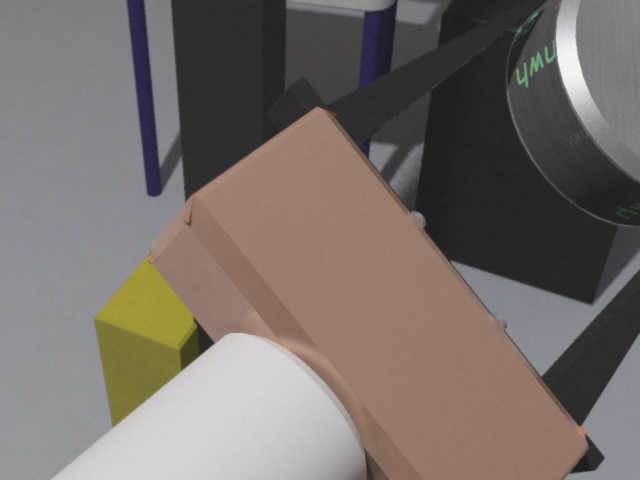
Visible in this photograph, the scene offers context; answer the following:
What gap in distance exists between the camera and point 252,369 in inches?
8.42

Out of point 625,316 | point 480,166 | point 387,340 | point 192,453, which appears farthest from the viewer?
point 480,166

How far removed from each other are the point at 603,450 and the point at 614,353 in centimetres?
119.5

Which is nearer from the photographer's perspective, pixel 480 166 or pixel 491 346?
pixel 491 346

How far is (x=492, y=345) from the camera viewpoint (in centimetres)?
23.9

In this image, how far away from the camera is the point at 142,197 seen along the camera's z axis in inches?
69.70

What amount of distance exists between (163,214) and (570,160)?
148.6 centimetres

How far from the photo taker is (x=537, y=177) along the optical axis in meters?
1.49

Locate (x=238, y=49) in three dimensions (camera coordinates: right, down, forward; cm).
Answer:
(-7.2, -16.9, 84.8)

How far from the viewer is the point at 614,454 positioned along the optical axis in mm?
1385

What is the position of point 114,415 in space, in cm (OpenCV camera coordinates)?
(-26.9, 23.0, 125.1)

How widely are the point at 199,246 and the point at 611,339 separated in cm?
12.7

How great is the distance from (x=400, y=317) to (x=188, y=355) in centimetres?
92.3

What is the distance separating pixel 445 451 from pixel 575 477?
1210 millimetres

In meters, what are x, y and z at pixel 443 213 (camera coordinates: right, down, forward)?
(0.209, -0.045, 1.613)

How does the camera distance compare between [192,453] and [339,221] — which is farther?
[339,221]

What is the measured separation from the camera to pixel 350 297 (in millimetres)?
227

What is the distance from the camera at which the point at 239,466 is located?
7.89 inches

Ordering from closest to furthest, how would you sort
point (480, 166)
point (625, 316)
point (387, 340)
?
point (387, 340), point (625, 316), point (480, 166)

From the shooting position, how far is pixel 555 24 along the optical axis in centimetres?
29.4

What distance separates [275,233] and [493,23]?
0.12 m

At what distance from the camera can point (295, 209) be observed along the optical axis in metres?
0.23

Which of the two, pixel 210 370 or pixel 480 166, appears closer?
pixel 210 370
